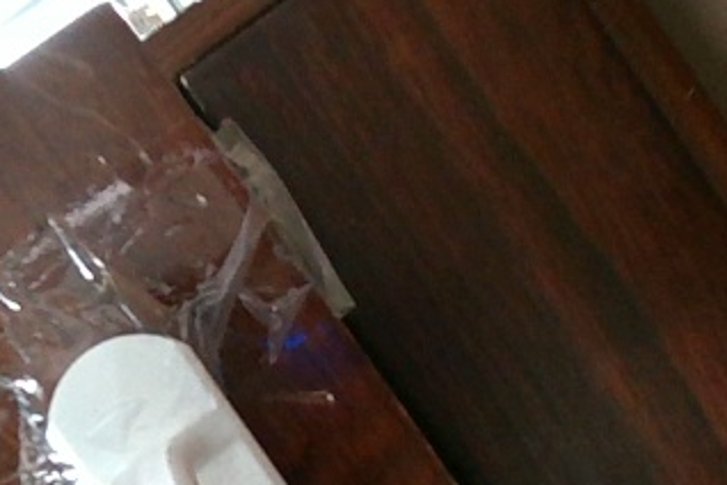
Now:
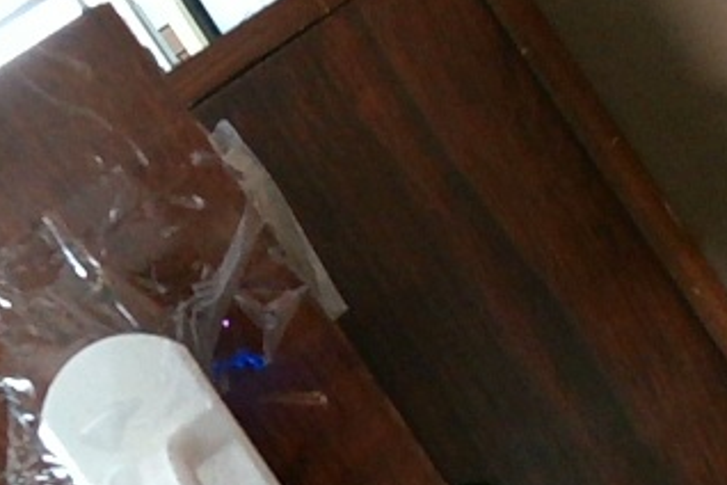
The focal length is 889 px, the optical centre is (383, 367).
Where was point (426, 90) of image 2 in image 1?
[467, 37]
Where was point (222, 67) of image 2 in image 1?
[229, 16]
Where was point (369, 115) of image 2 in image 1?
[400, 68]
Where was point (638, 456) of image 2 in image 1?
[721, 464]
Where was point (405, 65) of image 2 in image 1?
[443, 7]
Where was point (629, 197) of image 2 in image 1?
[710, 160]
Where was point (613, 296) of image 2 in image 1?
[691, 277]
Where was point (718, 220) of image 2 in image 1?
out of view
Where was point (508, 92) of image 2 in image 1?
[565, 37]
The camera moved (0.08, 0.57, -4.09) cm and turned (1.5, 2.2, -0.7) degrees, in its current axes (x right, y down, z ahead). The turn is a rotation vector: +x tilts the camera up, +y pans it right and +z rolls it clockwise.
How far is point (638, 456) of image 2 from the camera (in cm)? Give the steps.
Match in image 1: (721, 464)
Lens distortion: small
Corrected for the turn = (721, 464) rotated by (-1.5, -2.2, 0.7) degrees = (682, 490)
Shift in x = 682 − 638 = 44 px
Pixels from centre = 682 − 383 = 299 px
Depth = (focal length × move right − pixels from centre × move ahead) / shift = (889 × 0.08 − 299 × (-4.09)) / 44 = (71.12 − (-1222.91)) / 44 = 1294.03 / 44 = 29.4 cm
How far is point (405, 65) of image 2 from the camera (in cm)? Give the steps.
Match in image 1: (443, 7)
Lens distortion: small
Corrected for the turn = (443, 7) rotated by (-1.5, -2.2, 0.7) degrees = (413, 35)
Shift in y = 35 − 65 = -30 px
Pixels from centre = 35 − 367 = -332 px
Depth = (focal length × move down − pixels from centre × move ahead) / shift = (889 × 0.57 − (-332) × (-4.09)) / (-30) = (506.73 − 1357.88) / (-30) = -851.15 / (-30) = 28.4 cm
